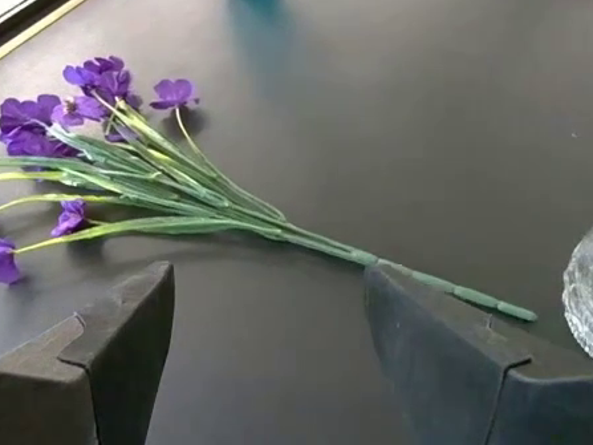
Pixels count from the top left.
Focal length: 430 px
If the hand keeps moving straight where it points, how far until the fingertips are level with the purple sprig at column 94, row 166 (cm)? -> Approx. 18.2 centimetres
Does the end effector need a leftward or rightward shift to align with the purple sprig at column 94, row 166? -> Left
